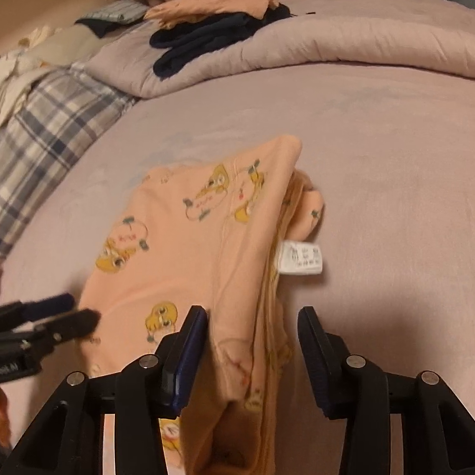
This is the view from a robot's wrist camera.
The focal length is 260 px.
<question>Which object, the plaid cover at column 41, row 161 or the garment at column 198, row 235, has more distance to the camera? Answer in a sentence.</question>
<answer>Out of the plaid cover at column 41, row 161 and the garment at column 198, row 235, the one further from the camera is the plaid cover.</answer>
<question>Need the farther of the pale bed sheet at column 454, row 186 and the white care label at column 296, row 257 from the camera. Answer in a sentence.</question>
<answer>For the pale bed sheet at column 454, row 186 versus the white care label at column 296, row 257, the deeper object is the pale bed sheet.</answer>
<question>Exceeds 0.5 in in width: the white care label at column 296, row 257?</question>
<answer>Yes.</answer>
